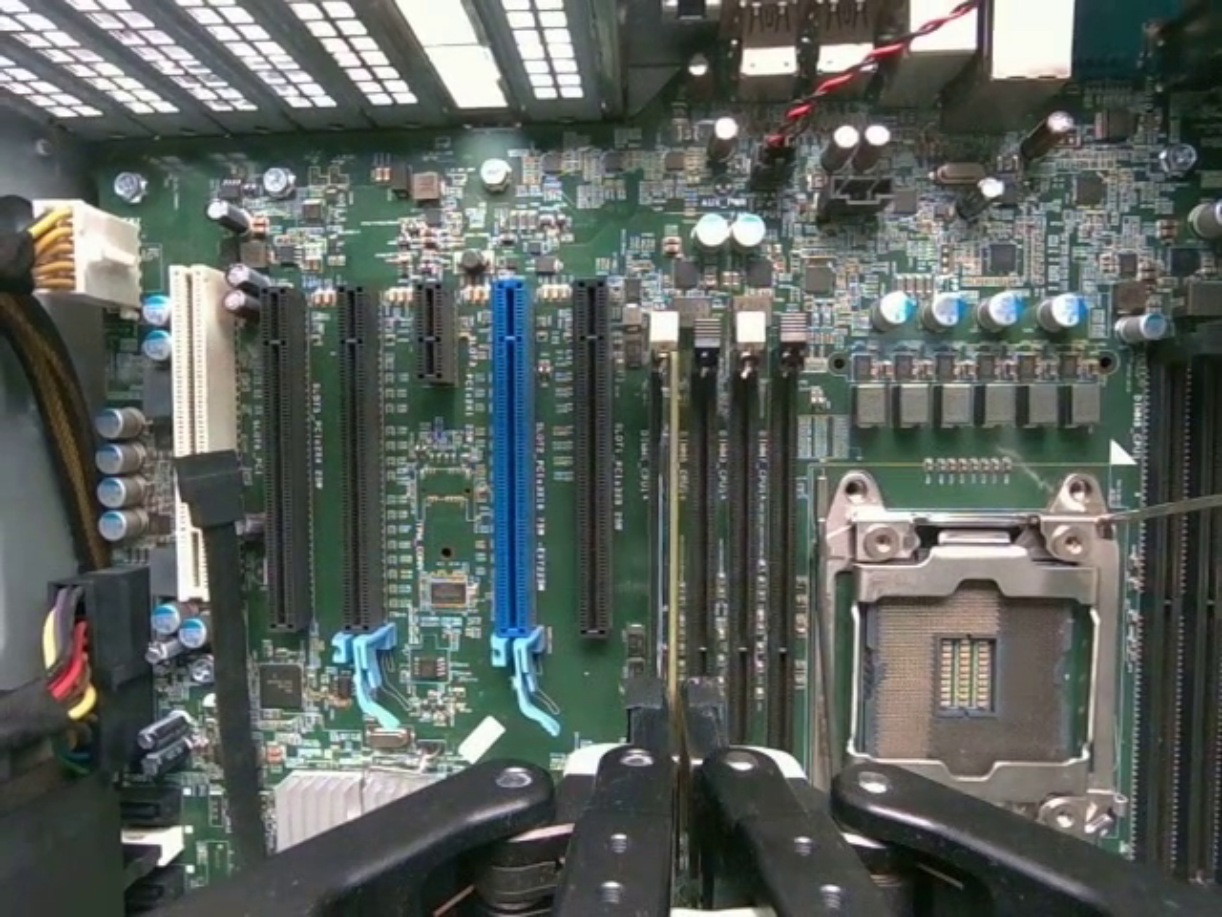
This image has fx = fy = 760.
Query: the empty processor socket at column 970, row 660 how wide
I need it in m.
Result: 0.050 m
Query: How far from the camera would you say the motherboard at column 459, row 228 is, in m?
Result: 0.197 m
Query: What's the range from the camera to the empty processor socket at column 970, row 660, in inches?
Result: 7.5 in
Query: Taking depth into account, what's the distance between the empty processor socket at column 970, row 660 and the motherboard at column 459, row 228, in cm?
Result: 17.3 cm
